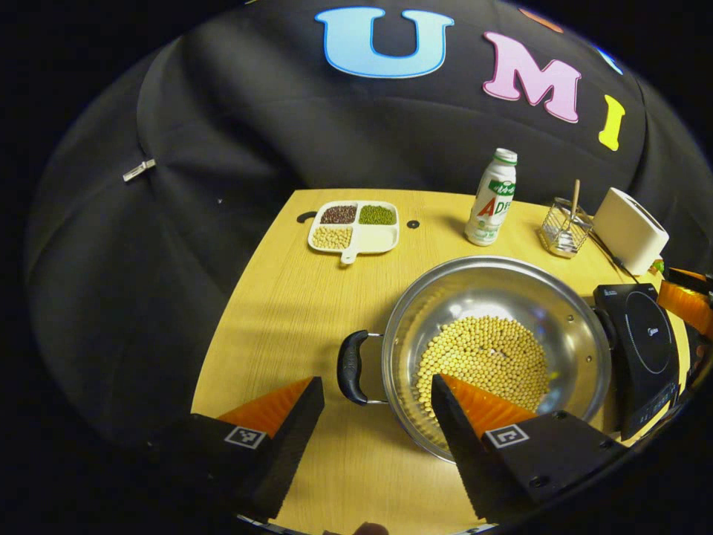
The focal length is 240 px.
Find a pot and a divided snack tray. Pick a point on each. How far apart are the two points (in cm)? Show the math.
Pot: pixel (497, 287), depth ≈ 29.0 cm
Divided snack tray: pixel (375, 236), depth ≈ 39.8 cm
Difference in the image plane ≈ 18.7 cm
Depth difference = 39.8 - 29.0 = 10.8 cm
Total distance = √(difference in the image plane² + depth difference²) = √(18.7² + 10.8²) = 21.6 cm
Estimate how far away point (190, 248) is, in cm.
50.7
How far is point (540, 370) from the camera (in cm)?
22.6
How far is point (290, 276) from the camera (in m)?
0.350
